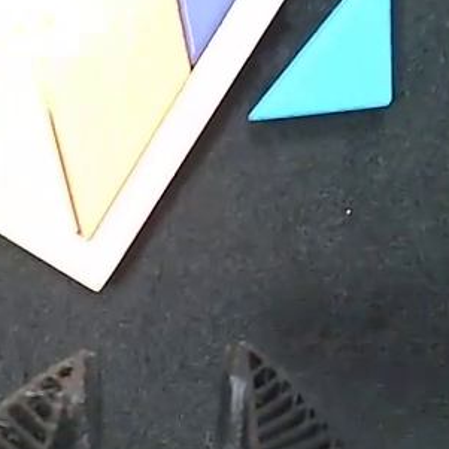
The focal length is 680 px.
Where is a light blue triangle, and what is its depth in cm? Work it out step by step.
Pixel: (340, 72)
Opposite edges: (315, 33), (391, 94)
Span in the image = √((391 - 315)² + (94 - 33)²) = 97 px
Physical span ≈ 2.4 cm
Depth = focal length × physical span / span in the image = 680 × 2.4 / 97 = 16.8 cm
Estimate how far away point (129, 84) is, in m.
0.172
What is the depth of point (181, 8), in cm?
16.7
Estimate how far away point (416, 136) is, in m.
0.176
